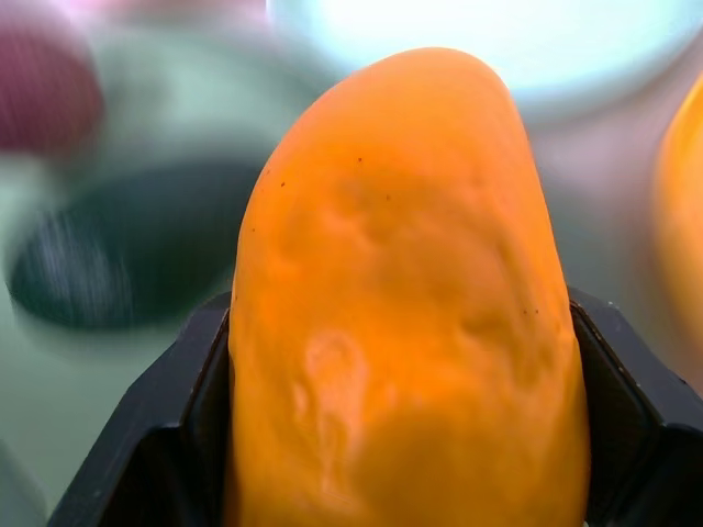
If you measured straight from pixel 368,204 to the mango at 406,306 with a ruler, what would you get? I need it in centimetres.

1.5cm

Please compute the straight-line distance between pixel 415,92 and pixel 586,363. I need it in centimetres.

5.1cm

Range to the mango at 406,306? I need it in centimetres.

5.8cm

